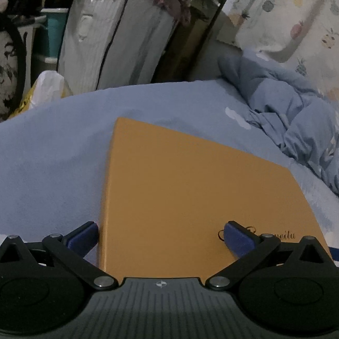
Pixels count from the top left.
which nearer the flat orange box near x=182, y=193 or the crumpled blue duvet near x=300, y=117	the flat orange box
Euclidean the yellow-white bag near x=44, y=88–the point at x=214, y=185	83.2 centimeters
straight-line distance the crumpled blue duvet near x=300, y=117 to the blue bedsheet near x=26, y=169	76.2 centimeters
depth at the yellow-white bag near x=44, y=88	65.0 centimeters
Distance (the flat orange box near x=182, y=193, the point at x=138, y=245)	6.1 centimeters
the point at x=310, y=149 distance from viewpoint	58.1 centimeters
